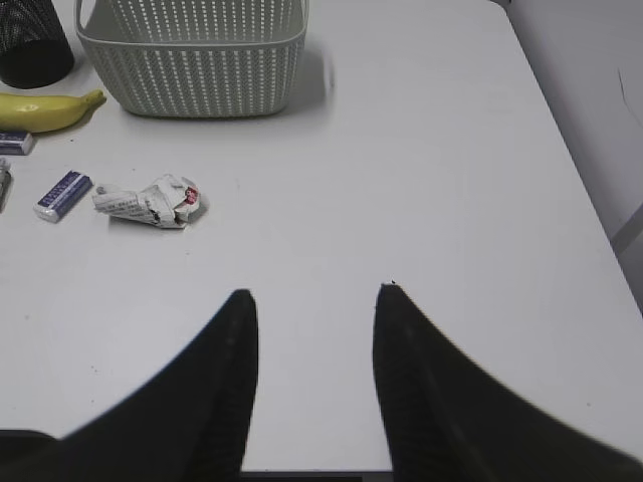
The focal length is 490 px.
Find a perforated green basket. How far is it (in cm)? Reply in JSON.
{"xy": [192, 51], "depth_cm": 42.5}
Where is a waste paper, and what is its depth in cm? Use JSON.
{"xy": [152, 201], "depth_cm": 40.4}
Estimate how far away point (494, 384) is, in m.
0.079
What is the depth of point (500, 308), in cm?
38.5
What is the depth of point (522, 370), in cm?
35.6
